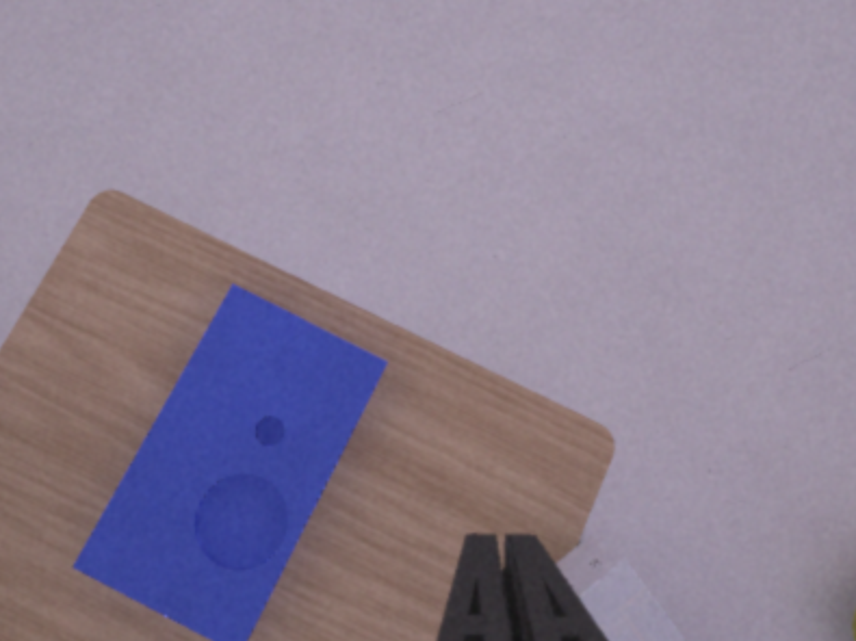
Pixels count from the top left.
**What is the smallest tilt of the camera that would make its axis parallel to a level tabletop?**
Roughly 82 deg

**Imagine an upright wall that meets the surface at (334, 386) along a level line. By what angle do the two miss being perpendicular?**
Roughly 0 deg

